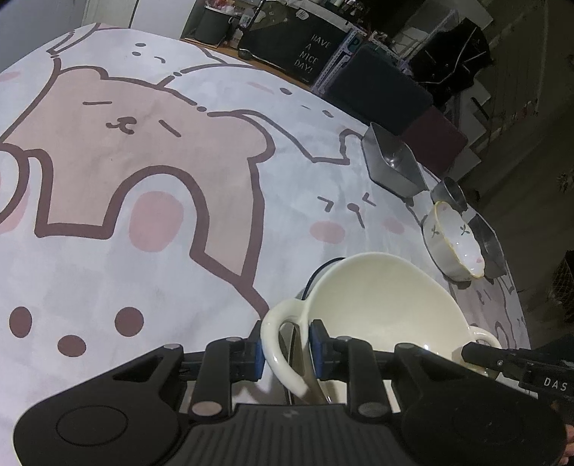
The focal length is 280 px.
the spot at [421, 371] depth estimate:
72mm
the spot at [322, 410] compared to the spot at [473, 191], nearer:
the spot at [322, 410]
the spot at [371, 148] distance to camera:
425mm
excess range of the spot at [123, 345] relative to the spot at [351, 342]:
47mm
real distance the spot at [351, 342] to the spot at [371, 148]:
387mm
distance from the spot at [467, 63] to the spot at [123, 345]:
2248mm
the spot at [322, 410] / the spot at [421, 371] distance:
36mm
